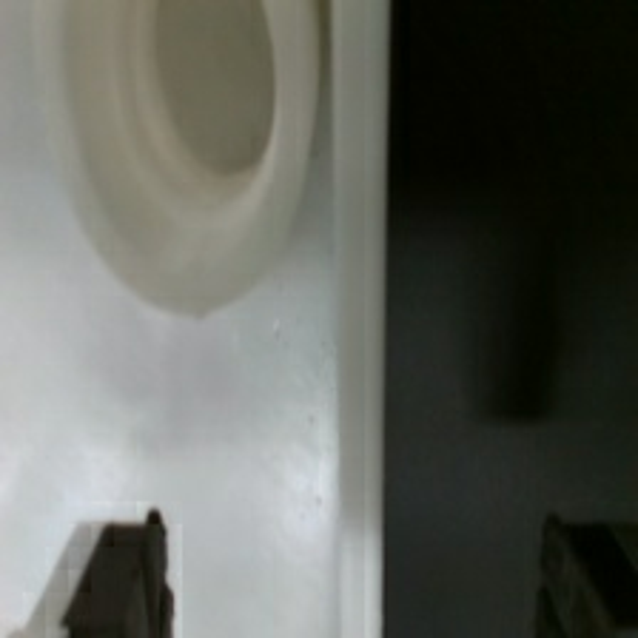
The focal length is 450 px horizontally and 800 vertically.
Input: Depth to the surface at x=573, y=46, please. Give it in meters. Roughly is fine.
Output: 0.09 m or so.
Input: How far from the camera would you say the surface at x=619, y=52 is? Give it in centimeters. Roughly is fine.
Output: It's about 9 cm away.
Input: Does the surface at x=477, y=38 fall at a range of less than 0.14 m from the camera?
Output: yes
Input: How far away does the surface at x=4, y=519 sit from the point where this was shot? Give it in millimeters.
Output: About 120 mm.
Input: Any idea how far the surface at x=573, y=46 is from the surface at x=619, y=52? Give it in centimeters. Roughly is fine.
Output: 1 cm
